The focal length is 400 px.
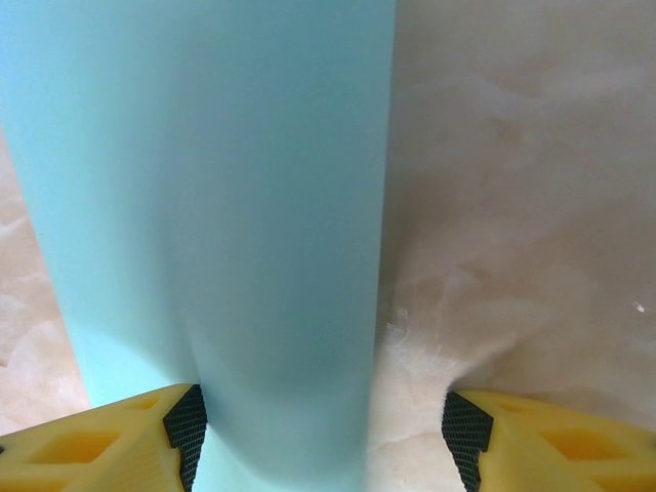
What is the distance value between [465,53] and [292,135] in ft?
0.104

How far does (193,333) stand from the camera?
0.100 m

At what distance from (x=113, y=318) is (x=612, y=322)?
11.4cm

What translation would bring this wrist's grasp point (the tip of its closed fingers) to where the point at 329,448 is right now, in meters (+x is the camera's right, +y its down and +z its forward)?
(0.000, 0.016, 0.011)

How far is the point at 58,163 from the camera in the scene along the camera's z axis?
0.090 metres

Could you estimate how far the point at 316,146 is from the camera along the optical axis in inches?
2.87

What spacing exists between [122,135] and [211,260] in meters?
0.032

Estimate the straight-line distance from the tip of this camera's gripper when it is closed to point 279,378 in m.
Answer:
0.014

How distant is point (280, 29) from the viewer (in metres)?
0.067

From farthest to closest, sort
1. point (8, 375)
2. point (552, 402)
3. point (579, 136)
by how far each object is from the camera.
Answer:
1. point (8, 375)
2. point (552, 402)
3. point (579, 136)

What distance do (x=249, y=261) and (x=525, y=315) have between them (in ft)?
0.186

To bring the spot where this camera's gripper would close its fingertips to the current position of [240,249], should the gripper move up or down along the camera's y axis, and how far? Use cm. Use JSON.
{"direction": "up", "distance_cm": 3.5}

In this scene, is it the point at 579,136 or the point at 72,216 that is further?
the point at 72,216

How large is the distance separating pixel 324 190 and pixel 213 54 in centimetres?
3.1

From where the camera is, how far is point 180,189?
0.277 feet

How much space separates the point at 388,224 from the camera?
0.251 ft

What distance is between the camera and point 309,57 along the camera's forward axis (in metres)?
0.067

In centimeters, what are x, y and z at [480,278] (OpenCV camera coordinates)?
(2.9, 0.5, 7.7)

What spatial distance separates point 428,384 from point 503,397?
0.016 m

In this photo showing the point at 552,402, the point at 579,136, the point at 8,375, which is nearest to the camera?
the point at 579,136

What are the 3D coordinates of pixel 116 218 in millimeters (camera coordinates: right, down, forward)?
(-49, -7, 92)

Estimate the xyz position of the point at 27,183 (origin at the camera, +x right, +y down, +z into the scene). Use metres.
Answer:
(-0.072, -0.016, 0.095)

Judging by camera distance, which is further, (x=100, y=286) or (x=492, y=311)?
(x=100, y=286)

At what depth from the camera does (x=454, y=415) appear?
0.092 m

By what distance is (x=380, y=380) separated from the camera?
9.3 cm

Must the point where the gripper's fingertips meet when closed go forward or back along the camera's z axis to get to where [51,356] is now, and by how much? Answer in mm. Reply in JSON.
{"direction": "forward", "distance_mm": 27}

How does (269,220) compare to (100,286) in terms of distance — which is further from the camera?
(100,286)
